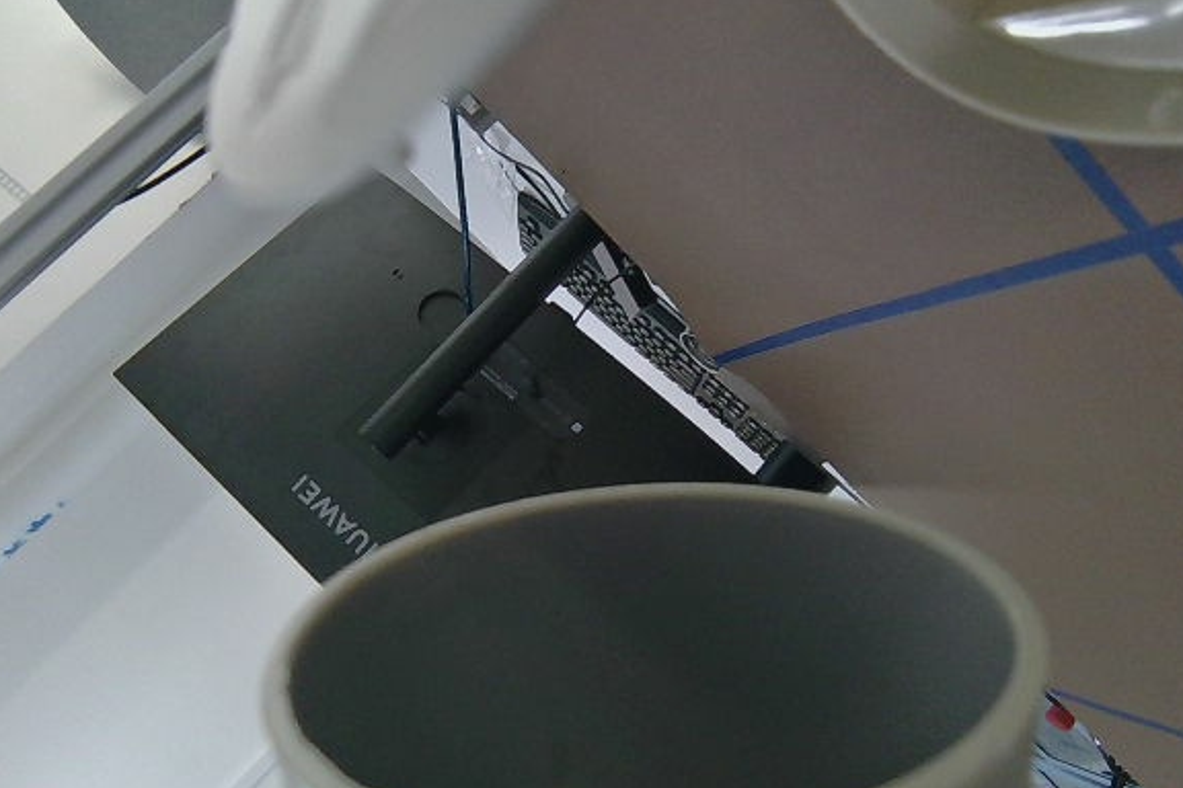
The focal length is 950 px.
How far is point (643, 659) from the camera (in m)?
0.149
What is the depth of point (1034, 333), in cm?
43.7
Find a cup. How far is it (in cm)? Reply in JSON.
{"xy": [693, 713], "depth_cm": 14.9}
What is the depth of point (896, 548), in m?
0.144
